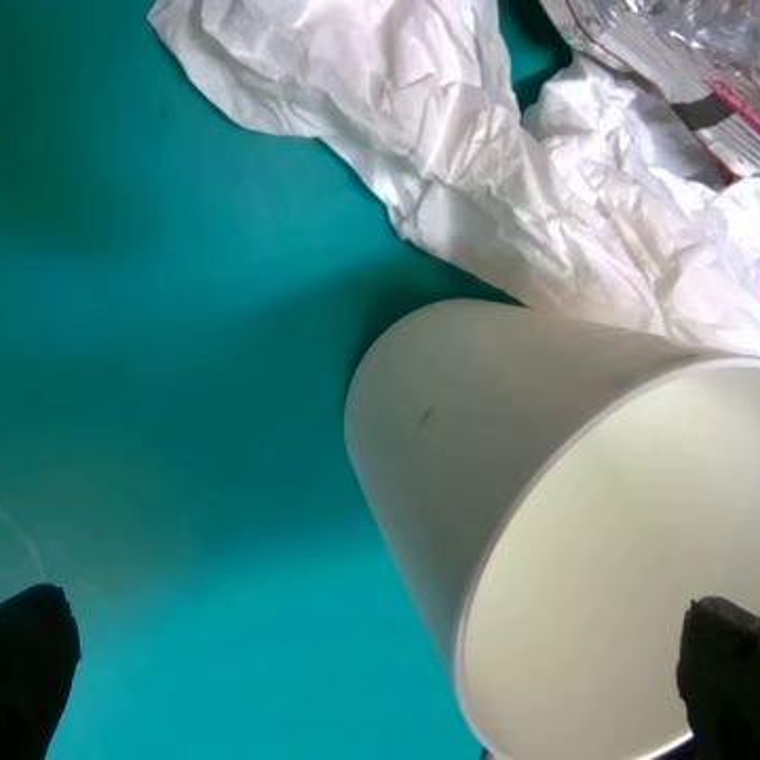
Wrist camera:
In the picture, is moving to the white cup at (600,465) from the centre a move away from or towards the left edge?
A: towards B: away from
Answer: B: away from
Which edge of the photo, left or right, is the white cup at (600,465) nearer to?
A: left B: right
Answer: B: right
